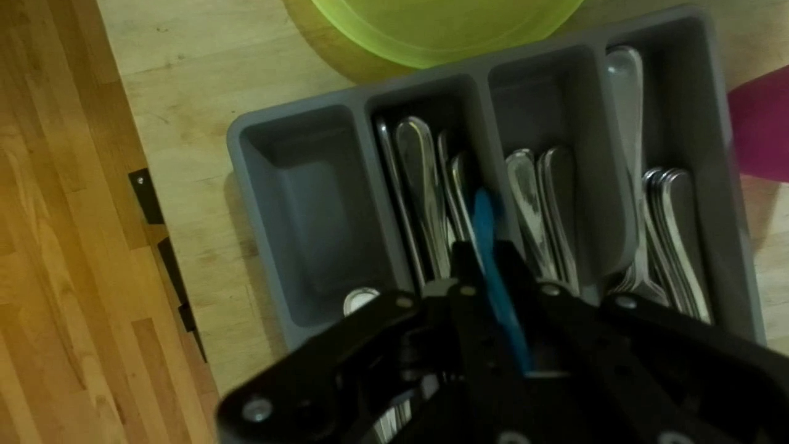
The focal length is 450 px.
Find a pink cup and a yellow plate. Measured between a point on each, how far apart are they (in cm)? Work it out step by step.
Pink cup: pixel (765, 126), depth ≈ 23.1 cm
Yellow plate: pixel (447, 28), depth ≈ 26.7 cm
Difference across the image ≈ 17.2 cm
Depth difference = 26.7 − 23.1 = 3.6 cm
Distance = √(difference across the image² + depth difference²) = √(17.2² + 3.6²) = 17.6 cm
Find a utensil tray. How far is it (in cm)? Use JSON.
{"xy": [482, 86], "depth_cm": 22.8}
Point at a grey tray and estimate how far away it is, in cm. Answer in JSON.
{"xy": [317, 216], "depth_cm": 27.5}
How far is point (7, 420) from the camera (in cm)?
127.5
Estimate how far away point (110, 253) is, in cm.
120.0
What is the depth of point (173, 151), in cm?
27.4
